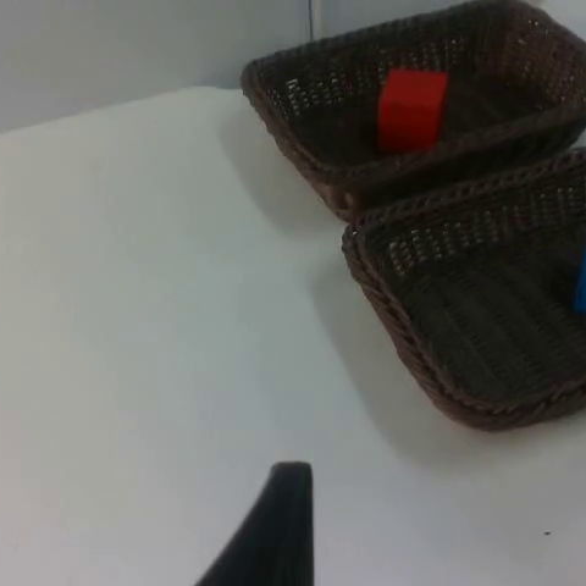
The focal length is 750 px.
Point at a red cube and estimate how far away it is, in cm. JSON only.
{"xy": [413, 98], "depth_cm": 60.8}
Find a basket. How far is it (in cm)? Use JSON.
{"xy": [466, 269], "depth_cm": 55.5}
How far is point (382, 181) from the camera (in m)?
0.548
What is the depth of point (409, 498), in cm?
44.5
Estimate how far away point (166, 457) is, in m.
0.471
